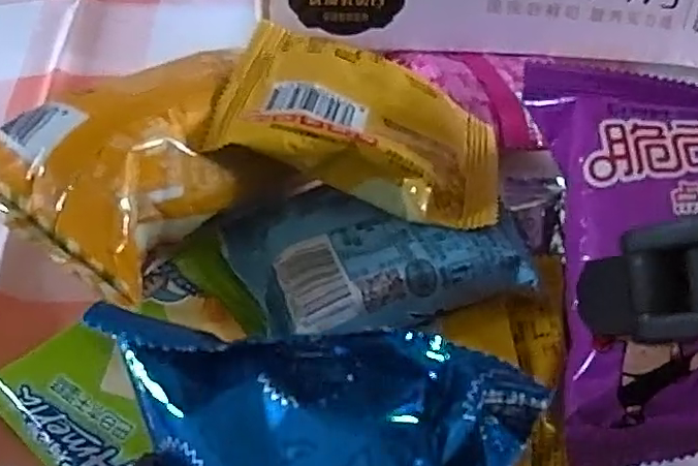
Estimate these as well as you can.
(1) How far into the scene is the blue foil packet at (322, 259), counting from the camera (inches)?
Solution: It's roughly 8.2 in from the lens.
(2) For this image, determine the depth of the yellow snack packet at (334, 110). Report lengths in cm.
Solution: Depth: 20.6 cm.
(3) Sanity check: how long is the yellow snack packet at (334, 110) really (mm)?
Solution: It's about 83 mm long.
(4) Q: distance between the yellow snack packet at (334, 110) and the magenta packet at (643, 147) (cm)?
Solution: About 8.5 cm.
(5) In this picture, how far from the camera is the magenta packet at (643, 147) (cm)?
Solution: I'd estimate 19.2 cm.
